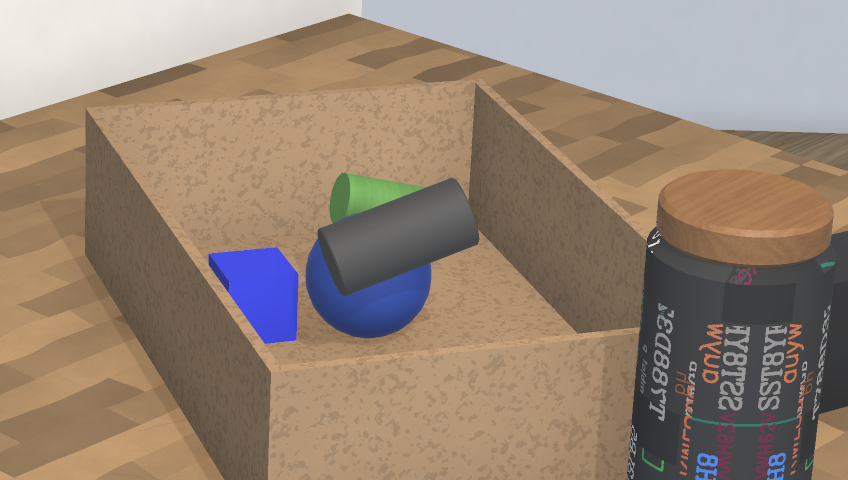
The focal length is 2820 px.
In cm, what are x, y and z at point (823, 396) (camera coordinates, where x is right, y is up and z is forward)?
(17.4, -6.8, 122.9)

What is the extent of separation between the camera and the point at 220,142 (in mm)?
1353

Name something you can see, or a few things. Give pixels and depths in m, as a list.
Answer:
- jar (732, 329): 1.050 m

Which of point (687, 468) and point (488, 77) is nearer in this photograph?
point (687, 468)

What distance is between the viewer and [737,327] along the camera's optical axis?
105.0cm

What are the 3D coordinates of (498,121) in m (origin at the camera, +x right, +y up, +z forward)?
(0.036, 0.057, 1.363)

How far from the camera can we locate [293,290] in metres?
1.259

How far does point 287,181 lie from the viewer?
1.373m

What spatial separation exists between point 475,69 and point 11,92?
27.9 centimetres

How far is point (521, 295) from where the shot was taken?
132.9 centimetres

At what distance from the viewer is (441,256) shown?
1.227 metres

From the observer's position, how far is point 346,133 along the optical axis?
1374 millimetres

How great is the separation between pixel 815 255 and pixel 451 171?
37.5cm

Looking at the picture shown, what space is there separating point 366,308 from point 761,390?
0.793 ft

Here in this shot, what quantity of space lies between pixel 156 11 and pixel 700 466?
0.616 m

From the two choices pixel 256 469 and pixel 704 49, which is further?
pixel 704 49

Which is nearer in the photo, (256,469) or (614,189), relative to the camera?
(256,469)

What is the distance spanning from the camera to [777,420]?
1.068 m
